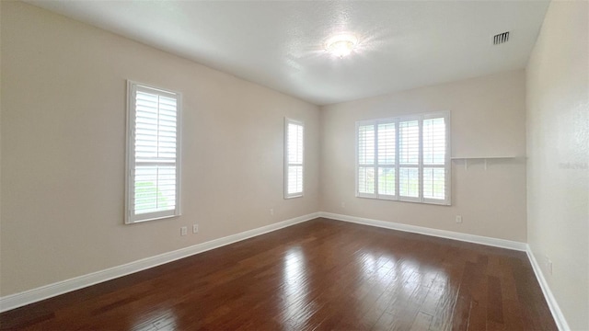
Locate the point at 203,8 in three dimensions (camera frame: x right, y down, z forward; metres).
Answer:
(-0.88, -1.53, 2.38)

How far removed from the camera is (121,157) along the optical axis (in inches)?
114

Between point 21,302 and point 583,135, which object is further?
point 21,302

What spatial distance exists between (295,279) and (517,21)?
3675 mm

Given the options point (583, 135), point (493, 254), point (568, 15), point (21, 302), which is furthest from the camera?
point (493, 254)

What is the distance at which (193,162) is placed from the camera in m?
3.62

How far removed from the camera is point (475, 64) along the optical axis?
367cm

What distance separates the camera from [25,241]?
90.4 inches

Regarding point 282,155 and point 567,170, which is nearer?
point 567,170

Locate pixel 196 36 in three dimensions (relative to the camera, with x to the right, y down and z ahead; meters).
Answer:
(-1.16, -1.53, 2.89)

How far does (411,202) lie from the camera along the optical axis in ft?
15.9

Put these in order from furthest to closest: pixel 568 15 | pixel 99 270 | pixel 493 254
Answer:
1. pixel 493 254
2. pixel 99 270
3. pixel 568 15

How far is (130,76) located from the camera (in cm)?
297

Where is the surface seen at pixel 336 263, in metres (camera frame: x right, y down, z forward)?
(0.57, 1.32, 3.29)

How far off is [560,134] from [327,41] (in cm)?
240

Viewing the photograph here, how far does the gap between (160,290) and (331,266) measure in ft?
6.57

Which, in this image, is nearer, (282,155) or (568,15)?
(568,15)

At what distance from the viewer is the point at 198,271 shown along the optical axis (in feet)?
9.94

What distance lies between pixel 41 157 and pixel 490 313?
14.6ft

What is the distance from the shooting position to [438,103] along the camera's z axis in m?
4.57

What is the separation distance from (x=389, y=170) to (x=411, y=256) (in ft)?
6.60

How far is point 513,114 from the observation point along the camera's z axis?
3883 millimetres

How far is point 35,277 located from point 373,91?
18.2ft
